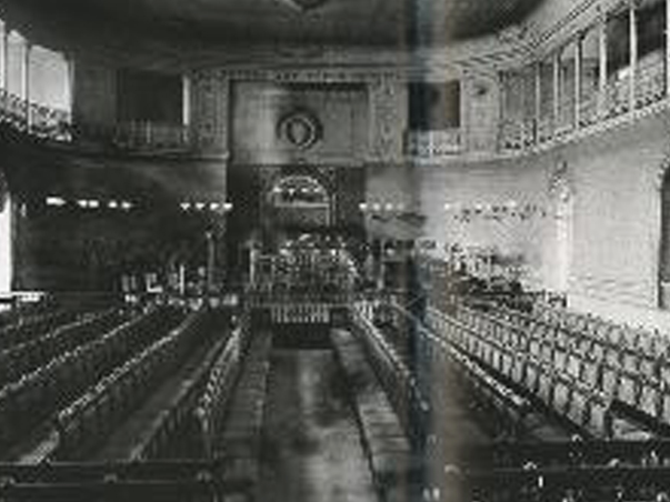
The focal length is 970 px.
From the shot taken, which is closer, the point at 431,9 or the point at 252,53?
the point at 431,9

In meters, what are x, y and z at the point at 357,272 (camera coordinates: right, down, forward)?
(0.55, 0.52, 23.47)

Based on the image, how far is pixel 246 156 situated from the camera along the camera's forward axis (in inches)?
1076

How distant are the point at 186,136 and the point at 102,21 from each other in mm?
3663

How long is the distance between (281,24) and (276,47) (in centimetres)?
216

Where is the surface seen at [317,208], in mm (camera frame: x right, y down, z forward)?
(-491, -1213, 27487)

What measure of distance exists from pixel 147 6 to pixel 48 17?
8.22 feet

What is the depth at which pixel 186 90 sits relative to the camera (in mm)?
26773

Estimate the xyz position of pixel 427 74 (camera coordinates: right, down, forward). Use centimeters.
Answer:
(255, -489, 2658)

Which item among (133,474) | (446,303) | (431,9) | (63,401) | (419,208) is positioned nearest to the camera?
(133,474)

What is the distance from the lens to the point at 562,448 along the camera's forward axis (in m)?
6.20

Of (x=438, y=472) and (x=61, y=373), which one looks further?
(x=61, y=373)

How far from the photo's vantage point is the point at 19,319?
53.0 feet

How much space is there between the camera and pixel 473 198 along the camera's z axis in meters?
25.2

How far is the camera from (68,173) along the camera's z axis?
2435 centimetres

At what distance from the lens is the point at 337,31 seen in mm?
24989

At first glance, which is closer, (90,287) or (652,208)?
(652,208)

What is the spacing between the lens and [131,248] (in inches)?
995

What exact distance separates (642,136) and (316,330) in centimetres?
741

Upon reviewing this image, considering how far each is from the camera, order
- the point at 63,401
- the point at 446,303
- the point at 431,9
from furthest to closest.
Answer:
the point at 431,9 > the point at 446,303 > the point at 63,401

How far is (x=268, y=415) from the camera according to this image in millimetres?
12003

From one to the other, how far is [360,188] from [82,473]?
21.5m

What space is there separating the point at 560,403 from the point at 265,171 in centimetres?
1960
